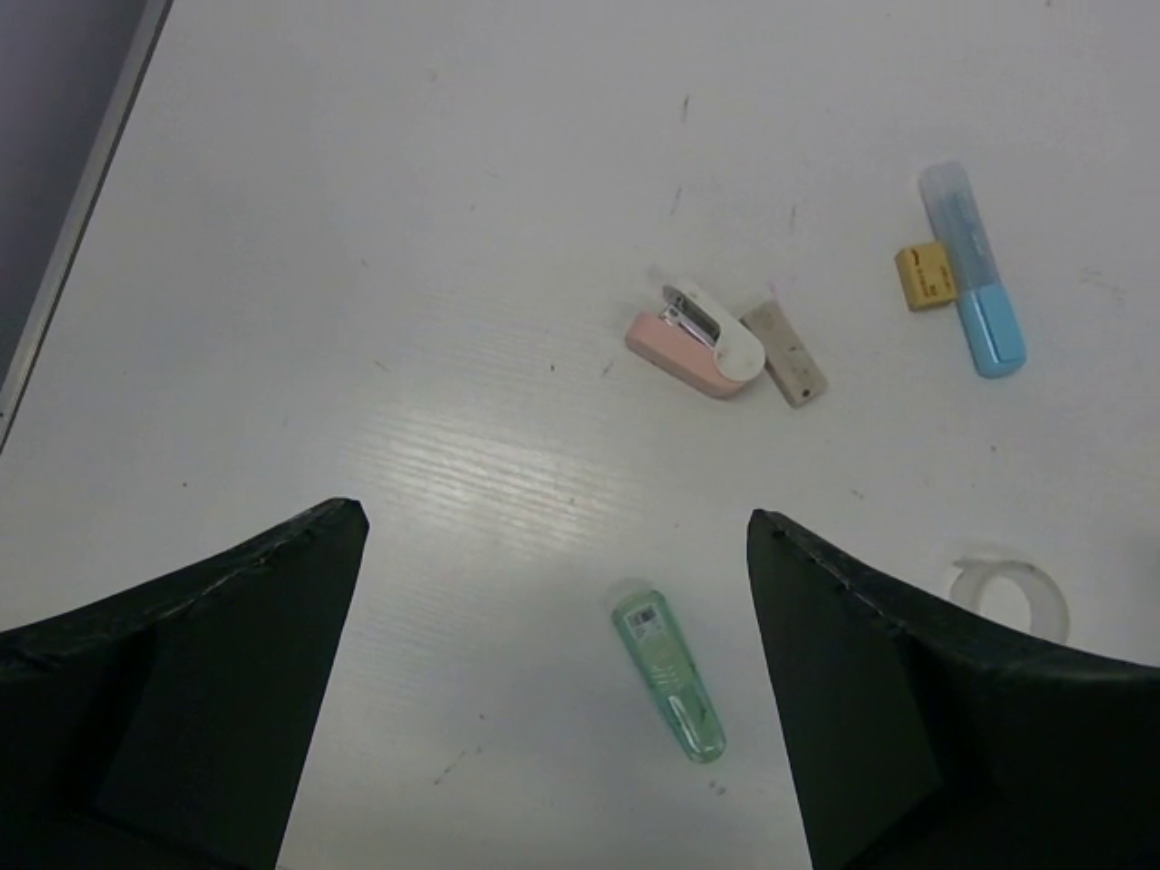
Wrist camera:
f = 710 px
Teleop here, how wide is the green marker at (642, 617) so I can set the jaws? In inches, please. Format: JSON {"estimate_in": 1.0}
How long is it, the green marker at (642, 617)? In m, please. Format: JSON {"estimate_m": 0.090}
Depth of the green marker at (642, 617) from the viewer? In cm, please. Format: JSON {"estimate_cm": 34.0}
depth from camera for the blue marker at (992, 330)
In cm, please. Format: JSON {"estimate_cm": 36.2}
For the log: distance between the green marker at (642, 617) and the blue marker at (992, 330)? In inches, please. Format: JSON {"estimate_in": 9.1}
